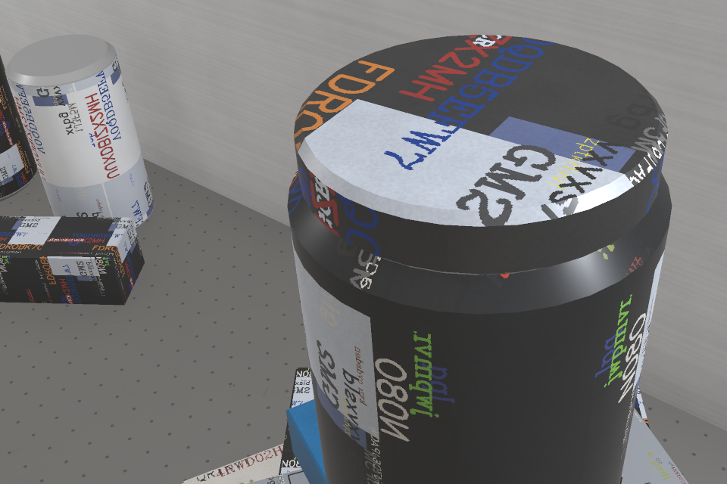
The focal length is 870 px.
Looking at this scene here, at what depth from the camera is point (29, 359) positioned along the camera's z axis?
1.624ft

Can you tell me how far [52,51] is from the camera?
53.3 cm

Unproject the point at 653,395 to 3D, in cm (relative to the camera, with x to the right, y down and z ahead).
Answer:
(14.8, 7.8, 44.5)

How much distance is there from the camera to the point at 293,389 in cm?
38.8

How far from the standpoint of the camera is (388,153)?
0.173m

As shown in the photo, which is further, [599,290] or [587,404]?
[587,404]

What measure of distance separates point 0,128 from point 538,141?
518 mm

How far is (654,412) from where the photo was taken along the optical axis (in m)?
0.437

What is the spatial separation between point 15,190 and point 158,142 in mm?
108

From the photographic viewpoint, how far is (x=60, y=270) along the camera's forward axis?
0.514 m

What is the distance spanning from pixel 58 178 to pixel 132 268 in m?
0.075

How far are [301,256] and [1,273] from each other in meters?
0.390

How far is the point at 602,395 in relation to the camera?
18.8cm

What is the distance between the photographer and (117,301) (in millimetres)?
525

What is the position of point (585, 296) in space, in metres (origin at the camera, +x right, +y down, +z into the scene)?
(0.042, 0.010, 0.166)

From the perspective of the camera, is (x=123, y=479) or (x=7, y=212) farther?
(x=7, y=212)

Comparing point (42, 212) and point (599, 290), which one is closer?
point (599, 290)
